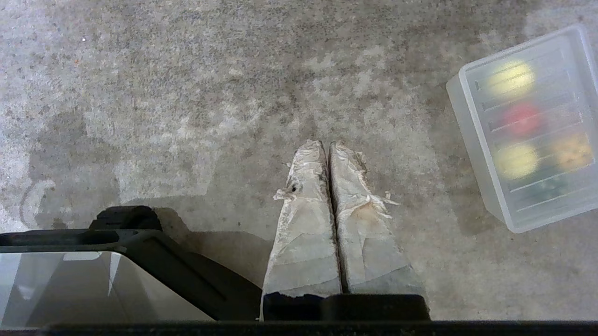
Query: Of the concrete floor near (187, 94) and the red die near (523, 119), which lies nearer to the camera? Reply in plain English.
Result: The red die is closest.
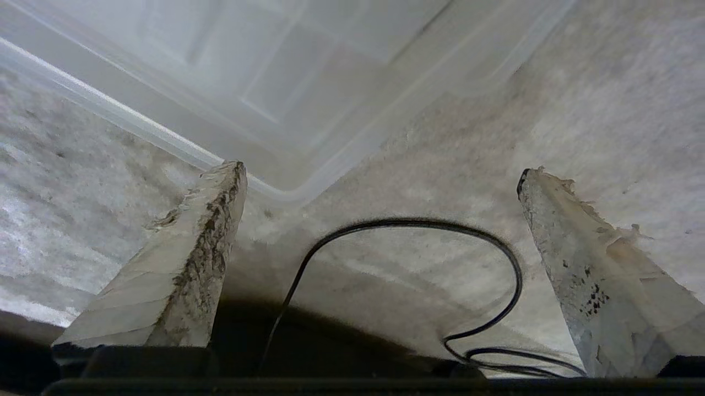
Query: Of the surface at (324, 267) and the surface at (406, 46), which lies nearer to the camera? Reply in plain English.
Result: The surface at (406, 46) is closest.
